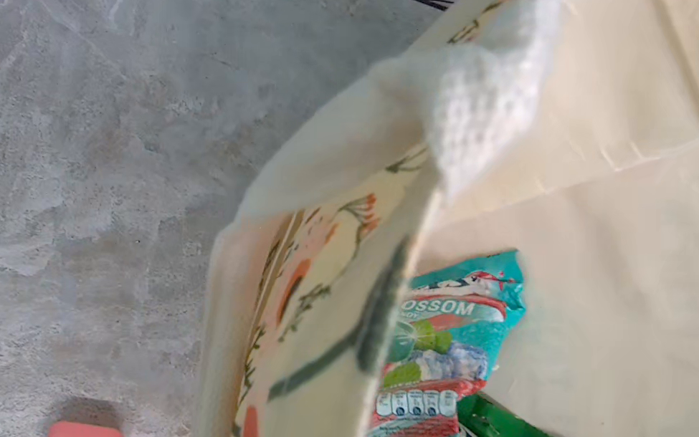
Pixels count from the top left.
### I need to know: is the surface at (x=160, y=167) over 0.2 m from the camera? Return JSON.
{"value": true}

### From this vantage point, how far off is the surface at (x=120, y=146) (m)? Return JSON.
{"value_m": 0.36}

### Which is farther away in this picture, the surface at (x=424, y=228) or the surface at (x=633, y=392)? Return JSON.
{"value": "surface at (x=633, y=392)"}

